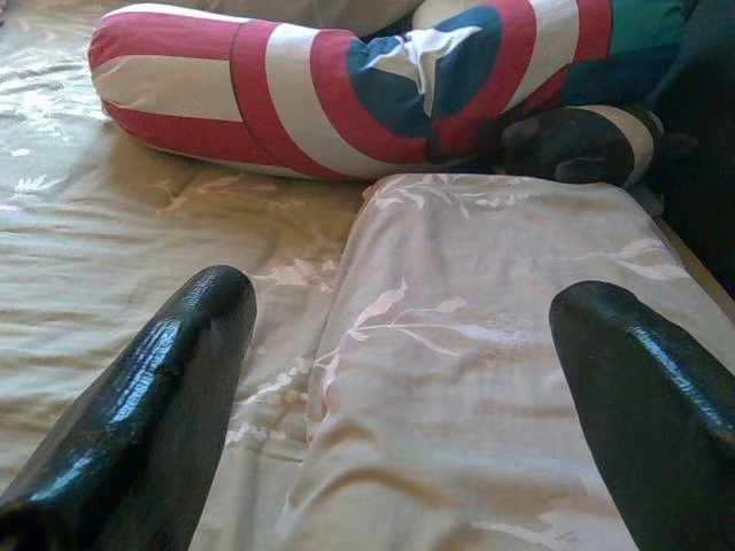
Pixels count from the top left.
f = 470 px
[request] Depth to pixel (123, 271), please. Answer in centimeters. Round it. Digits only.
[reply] 55
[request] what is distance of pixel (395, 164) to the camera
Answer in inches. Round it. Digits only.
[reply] 26
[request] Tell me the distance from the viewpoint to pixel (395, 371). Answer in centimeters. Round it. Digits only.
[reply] 36
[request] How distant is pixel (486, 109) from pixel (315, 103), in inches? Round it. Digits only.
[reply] 9
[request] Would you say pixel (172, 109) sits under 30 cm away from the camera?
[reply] Nope
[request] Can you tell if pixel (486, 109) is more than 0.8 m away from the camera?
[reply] Nope
